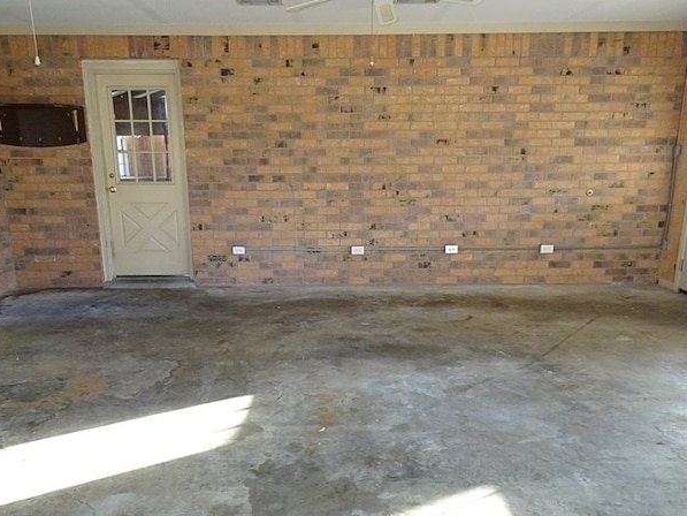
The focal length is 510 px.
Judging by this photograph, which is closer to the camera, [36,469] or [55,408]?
[36,469]

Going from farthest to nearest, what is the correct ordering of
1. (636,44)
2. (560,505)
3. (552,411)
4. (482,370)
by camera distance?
(636,44), (482,370), (552,411), (560,505)

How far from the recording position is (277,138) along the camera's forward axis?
527cm

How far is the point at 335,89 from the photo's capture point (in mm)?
5183

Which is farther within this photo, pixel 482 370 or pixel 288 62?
pixel 288 62

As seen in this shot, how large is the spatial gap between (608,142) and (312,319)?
3552 mm

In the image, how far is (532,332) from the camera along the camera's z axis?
4.18 m

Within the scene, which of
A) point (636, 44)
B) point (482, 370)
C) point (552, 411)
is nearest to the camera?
point (552, 411)

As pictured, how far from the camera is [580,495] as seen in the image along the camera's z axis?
2.23 m

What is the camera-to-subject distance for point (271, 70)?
16.9 ft

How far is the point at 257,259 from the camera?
5.51m

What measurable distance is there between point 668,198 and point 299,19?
4.18m

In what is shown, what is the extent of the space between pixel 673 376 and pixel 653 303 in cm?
176

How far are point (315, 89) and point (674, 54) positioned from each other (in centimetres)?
360

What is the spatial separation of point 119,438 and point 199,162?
10.8ft

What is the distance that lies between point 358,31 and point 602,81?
2.51 m

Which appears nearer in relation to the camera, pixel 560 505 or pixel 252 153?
pixel 560 505

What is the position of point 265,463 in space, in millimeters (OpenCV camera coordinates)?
(-376, 984, 2444)

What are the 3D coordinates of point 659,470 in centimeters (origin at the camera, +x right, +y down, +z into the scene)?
(147, 99, 239)

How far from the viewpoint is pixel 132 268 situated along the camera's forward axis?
566 cm

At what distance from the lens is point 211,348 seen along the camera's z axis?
12.6 ft

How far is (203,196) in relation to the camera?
5.38 metres

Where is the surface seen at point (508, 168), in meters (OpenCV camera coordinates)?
(1.71, -0.93, 5.34)
